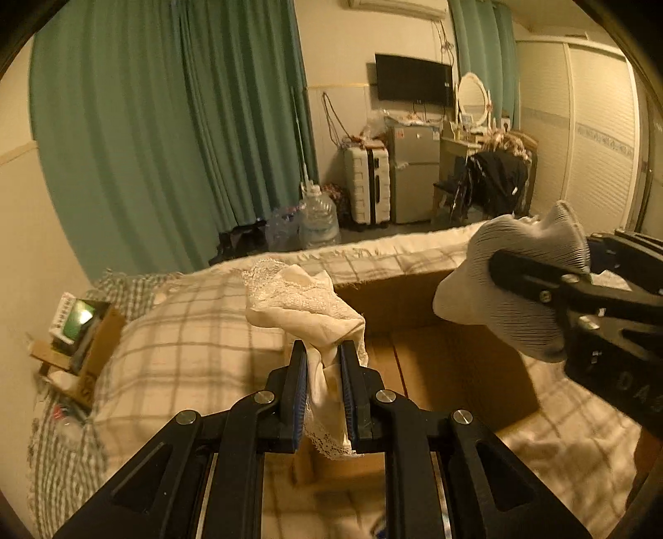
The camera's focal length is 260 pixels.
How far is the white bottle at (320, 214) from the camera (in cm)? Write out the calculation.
True size ≈ 22.7 cm
Opposite edges: (301, 218), (336, 212)
Size in the image = √((336 - 301)² + (218 - 212)²) = 36 px
Distance from the camera = focal length × true size / size in the image = 260 × 22.7 / 36 = 163.9 cm
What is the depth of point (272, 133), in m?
1.765
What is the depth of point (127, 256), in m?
0.799
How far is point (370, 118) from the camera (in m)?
1.712
